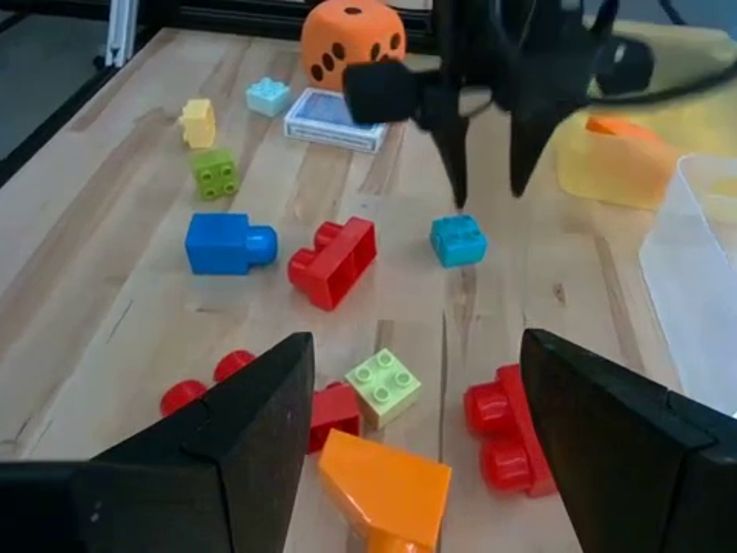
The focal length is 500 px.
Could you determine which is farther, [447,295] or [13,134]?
[13,134]

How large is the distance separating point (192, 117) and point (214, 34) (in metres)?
0.252

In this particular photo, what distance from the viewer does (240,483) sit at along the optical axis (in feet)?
0.210

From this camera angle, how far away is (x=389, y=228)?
1.308ft

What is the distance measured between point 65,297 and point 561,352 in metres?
0.345

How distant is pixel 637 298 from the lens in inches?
14.16

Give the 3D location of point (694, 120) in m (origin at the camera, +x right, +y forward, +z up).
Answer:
(0.360, 0.533, 0.172)

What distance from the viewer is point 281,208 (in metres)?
0.409

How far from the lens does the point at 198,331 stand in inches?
12.80

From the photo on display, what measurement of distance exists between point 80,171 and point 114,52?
0.214 metres

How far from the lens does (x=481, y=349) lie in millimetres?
324

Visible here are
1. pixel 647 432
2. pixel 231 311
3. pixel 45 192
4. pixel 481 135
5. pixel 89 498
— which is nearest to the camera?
pixel 89 498

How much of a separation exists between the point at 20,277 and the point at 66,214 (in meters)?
0.067

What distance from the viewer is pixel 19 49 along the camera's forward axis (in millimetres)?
2692

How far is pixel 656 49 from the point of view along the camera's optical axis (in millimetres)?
559

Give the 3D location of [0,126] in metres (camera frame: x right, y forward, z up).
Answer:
(-1.602, 2.188, 0.653)

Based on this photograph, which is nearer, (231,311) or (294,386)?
(294,386)

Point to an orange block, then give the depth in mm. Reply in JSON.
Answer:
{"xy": [387, 490], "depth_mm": 231}
